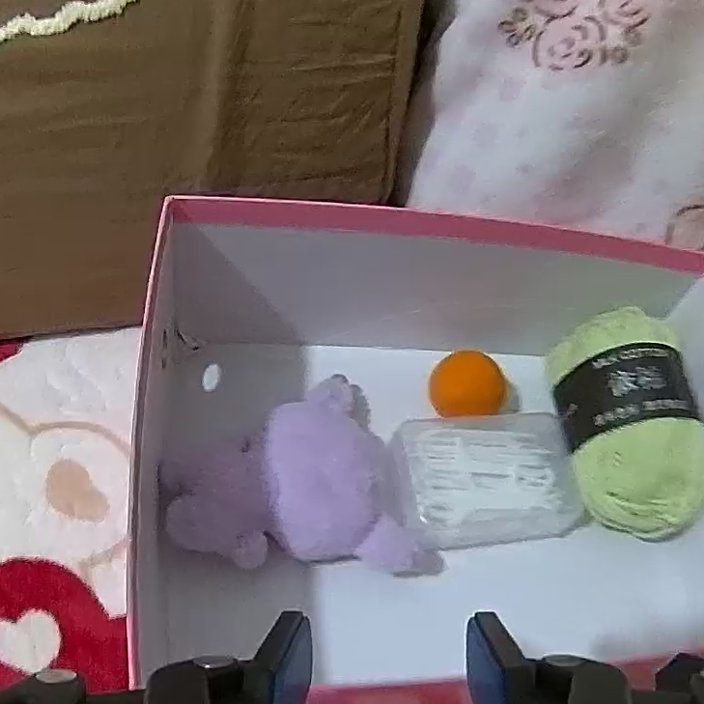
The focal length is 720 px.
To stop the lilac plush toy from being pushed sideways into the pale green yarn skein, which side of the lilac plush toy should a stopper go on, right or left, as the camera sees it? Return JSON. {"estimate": "right"}
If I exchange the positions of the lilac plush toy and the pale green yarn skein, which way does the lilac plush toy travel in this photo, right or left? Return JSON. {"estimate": "right"}
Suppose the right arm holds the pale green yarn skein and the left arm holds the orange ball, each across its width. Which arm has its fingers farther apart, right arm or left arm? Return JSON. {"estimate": "right arm"}
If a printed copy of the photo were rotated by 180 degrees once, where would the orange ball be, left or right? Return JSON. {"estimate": "left"}
